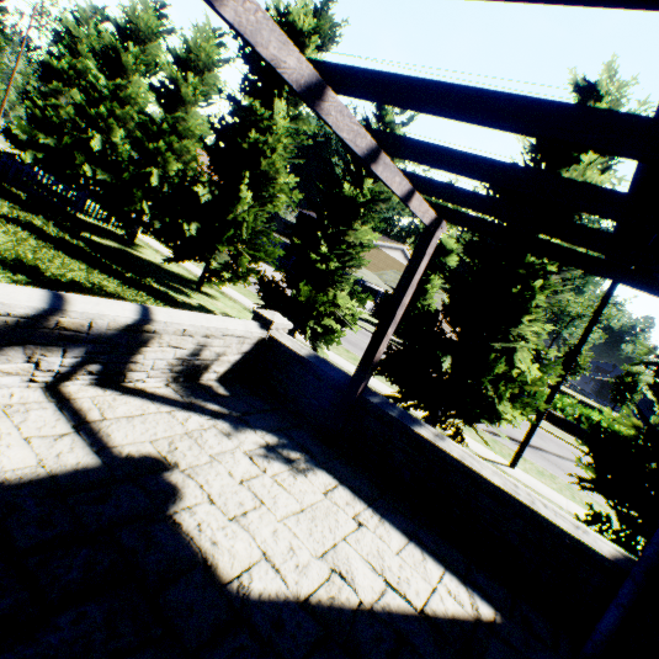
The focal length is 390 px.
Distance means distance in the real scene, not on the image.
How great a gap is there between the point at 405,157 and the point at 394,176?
0.37 metres

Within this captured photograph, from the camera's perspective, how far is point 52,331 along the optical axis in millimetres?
3501

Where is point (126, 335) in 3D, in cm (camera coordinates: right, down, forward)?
(-200, 6, 404)

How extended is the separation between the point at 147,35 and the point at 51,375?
23.2 metres

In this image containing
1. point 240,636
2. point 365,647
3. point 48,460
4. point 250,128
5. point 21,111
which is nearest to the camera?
point 240,636

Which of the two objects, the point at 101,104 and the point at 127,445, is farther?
the point at 101,104

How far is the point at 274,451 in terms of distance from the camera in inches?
168

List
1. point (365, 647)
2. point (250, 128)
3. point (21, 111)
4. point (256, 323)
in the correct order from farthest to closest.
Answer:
1. point (21, 111)
2. point (250, 128)
3. point (256, 323)
4. point (365, 647)

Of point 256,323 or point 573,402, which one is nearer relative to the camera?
point 256,323

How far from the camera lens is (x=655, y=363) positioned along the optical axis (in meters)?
8.69

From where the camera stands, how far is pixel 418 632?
2797 mm

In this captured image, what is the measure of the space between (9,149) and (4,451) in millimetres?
44045

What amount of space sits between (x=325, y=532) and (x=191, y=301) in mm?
12578

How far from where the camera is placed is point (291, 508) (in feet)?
11.5

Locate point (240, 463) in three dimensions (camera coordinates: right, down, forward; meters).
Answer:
(-0.83, 1.27, 3.82)

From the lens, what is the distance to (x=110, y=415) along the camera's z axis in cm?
368

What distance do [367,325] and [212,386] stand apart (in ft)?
81.9

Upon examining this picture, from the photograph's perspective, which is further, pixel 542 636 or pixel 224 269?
pixel 224 269

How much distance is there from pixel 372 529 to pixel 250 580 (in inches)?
56.2

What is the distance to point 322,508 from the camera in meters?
3.69

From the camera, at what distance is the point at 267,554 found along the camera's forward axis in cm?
291

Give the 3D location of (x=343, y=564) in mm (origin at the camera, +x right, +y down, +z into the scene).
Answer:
(114, 1841, 3120)

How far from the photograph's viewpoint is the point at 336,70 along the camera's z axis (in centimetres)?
238
